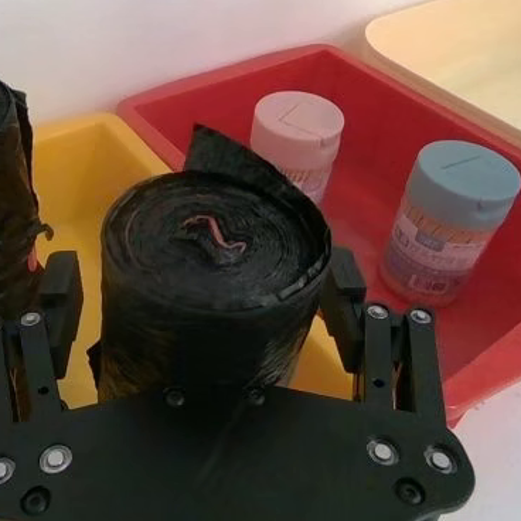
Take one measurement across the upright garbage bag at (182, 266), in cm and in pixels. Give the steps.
True size ~ 4.9 cm
Edges: (103, 260), (324, 278)
Size in the image = sqrt((324 - 103)**2 + (278 - 260)**2) = 222 px
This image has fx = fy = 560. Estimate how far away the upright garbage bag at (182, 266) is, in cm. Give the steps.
Distance = focal length * true size / size in the image = 560 * 4.9 / 222 = 12.4 cm
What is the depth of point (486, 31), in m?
0.538
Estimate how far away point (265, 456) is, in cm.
10.6
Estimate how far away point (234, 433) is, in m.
0.110
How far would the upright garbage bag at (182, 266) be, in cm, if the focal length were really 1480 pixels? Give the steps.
Distance = focal length * true size / size in the image = 1480 * 4.9 / 222 = 32.7 cm
